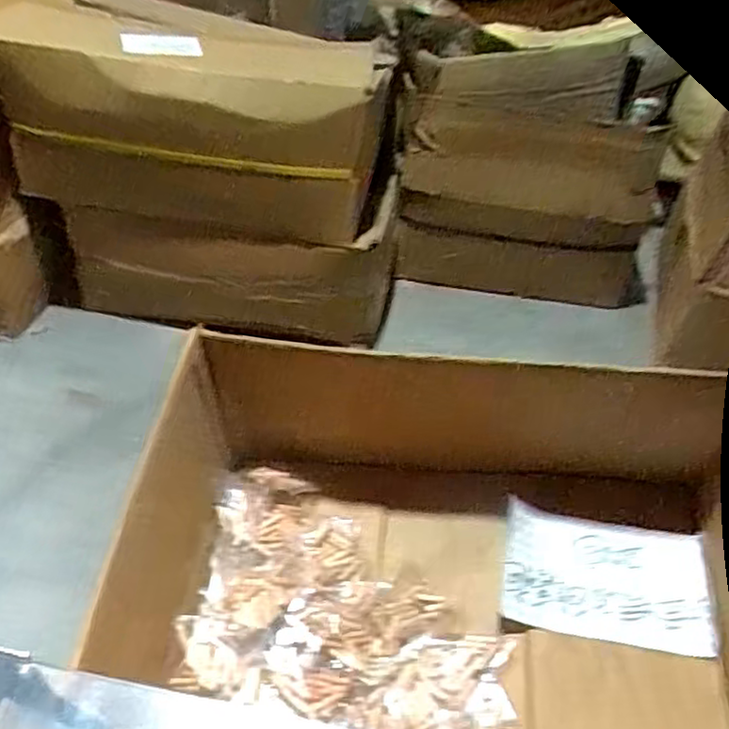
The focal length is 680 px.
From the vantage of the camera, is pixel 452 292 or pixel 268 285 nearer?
pixel 268 285

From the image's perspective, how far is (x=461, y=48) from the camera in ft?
3.301

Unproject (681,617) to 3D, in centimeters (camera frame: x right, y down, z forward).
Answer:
(31.6, 25.2, 67.4)

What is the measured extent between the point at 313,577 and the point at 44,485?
35.7cm

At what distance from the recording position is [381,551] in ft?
2.382

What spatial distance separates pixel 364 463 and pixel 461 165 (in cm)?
47.1

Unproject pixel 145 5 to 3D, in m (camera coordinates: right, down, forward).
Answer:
(-0.283, -0.464, 0.873)

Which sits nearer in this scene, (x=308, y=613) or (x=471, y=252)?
(x=308, y=613)

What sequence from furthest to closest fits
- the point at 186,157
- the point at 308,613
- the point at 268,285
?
1. the point at 268,285
2. the point at 186,157
3. the point at 308,613

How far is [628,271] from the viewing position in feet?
3.643

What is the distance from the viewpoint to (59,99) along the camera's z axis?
806 mm

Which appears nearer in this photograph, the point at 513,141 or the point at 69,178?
the point at 69,178

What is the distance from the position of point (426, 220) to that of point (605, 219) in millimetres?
274

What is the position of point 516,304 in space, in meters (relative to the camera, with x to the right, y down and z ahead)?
(0.252, -0.099, 1.118)

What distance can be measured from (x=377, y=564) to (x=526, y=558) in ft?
0.511

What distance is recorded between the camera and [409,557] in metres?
0.730

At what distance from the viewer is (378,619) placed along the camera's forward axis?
0.678m

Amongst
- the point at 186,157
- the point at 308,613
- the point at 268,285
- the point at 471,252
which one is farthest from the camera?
the point at 471,252

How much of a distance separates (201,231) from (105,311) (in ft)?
0.790

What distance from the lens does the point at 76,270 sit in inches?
38.81

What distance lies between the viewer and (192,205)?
0.874 m

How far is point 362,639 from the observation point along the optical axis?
0.665 m

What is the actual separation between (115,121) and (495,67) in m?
0.508
